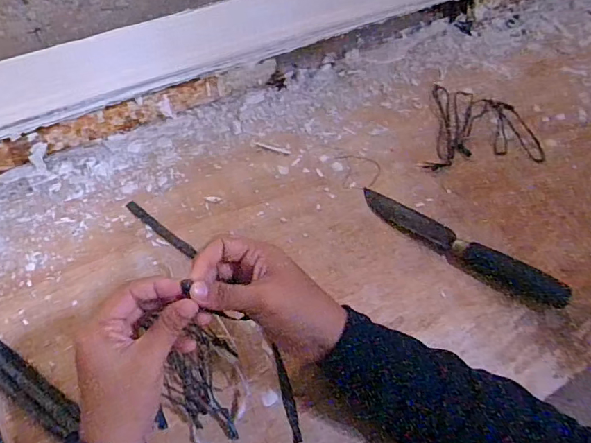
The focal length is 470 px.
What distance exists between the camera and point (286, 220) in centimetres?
51.0

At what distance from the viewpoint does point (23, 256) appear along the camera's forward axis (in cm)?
45.1

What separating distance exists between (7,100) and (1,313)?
0.234 m

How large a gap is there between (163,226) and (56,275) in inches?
4.45

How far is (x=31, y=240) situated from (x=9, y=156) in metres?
0.102

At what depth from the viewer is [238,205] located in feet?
1.676

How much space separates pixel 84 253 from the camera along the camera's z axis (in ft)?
1.518

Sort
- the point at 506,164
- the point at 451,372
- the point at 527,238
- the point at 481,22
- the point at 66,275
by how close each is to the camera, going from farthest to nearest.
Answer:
1. the point at 481,22
2. the point at 506,164
3. the point at 527,238
4. the point at 66,275
5. the point at 451,372

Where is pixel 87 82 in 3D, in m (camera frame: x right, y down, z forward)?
(-0.238, -0.158, 0.508)

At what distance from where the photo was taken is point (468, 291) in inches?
19.12

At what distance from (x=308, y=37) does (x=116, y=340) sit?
17.63 inches

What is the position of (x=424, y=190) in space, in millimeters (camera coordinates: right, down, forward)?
(146, -37, 551)

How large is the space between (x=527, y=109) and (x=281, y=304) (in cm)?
48.6

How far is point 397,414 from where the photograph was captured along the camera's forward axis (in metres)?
0.401

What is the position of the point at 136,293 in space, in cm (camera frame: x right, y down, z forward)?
(-11.1, 5.0, 32.4)

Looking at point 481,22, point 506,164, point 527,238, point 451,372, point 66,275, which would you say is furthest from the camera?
point 481,22

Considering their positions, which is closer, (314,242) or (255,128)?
(314,242)

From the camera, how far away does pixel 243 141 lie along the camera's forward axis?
0.564m

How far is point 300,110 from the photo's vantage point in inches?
23.70

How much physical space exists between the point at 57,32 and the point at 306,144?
1826 millimetres

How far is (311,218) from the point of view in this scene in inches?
20.22

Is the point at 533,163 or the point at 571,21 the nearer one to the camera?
the point at 533,163

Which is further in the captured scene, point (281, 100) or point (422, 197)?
point (281, 100)
